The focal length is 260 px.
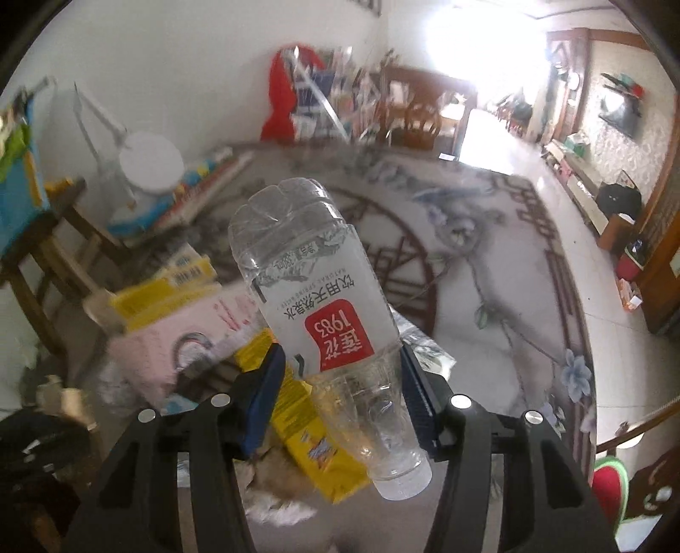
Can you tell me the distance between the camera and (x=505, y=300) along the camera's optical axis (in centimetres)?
26.6

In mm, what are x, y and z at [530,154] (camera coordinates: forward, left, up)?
(2609, -2689, 1880)

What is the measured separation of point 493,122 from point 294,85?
4532 mm

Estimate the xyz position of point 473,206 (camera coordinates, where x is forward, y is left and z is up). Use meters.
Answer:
(0.388, -0.226, 0.137)

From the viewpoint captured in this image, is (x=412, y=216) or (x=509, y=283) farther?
(x=412, y=216)

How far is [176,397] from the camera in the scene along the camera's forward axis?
0.593ft

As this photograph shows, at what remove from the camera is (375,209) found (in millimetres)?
381

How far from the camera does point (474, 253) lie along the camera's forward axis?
0.317 m

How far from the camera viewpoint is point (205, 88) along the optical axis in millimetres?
534

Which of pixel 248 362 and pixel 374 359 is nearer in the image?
pixel 374 359

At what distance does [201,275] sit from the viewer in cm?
22.5

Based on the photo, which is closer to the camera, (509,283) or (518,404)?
(518,404)

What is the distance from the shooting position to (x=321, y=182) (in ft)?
1.458

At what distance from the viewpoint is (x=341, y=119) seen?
1.027m

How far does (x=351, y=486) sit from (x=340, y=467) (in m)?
0.015

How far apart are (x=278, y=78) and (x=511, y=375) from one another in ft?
3.763

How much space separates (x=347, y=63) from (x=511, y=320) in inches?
65.99

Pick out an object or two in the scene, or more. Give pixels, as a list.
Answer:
- clear bottle [323,306]
